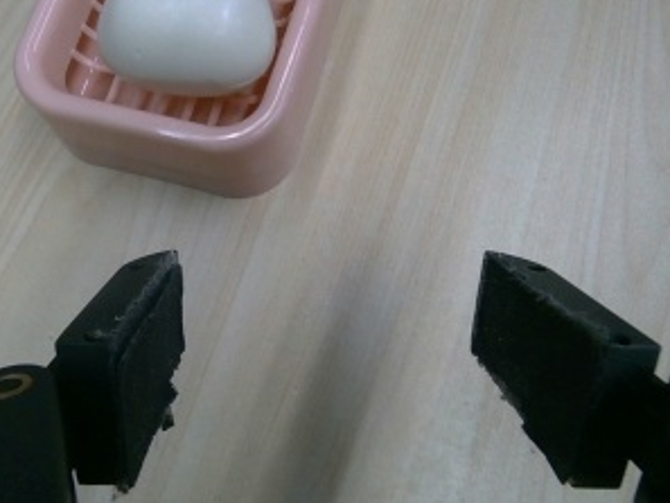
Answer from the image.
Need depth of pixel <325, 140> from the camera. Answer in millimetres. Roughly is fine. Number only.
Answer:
170
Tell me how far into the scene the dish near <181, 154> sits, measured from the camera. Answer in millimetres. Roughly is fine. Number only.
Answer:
140
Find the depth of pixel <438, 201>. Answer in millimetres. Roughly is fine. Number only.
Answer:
167
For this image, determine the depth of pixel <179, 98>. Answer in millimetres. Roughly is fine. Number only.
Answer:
153
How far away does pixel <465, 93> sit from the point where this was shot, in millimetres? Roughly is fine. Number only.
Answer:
177
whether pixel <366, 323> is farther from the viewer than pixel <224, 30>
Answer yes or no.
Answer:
yes
